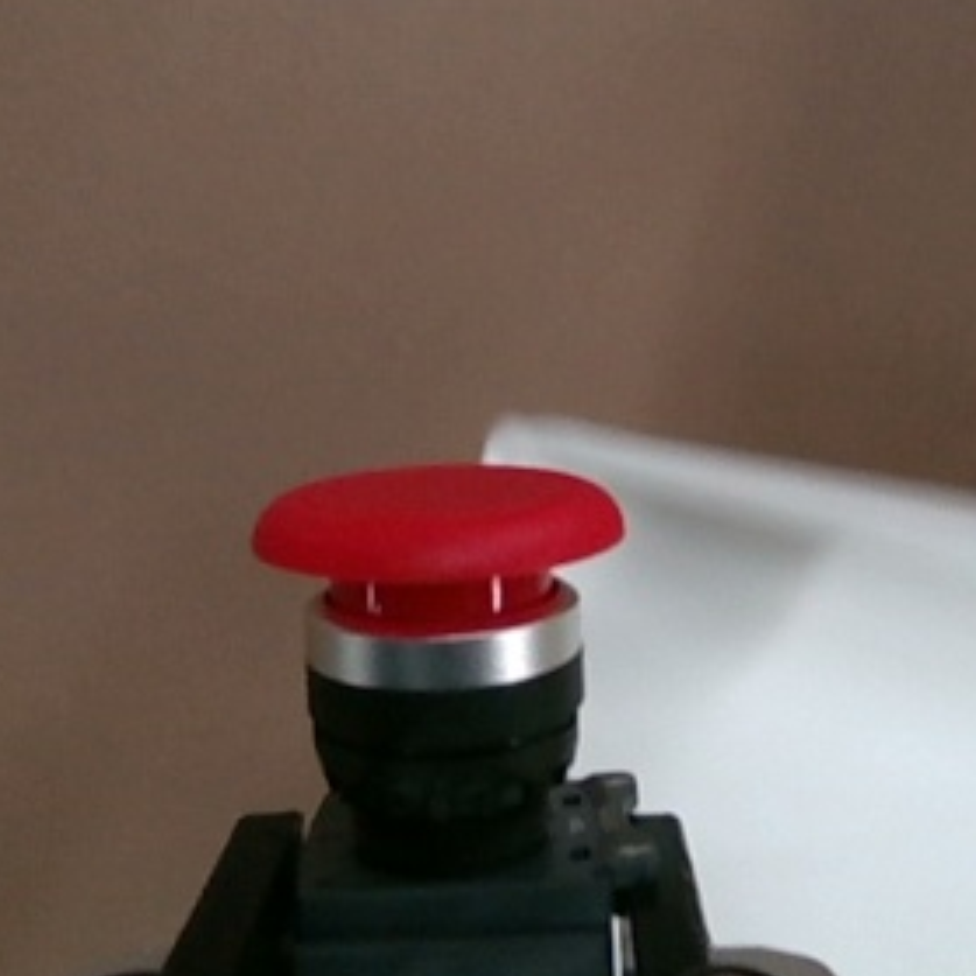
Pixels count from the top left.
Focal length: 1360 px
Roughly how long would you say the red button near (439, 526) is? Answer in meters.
Approximately 0.037 meters.

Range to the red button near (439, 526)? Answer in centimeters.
Approximately 13.8 centimeters.

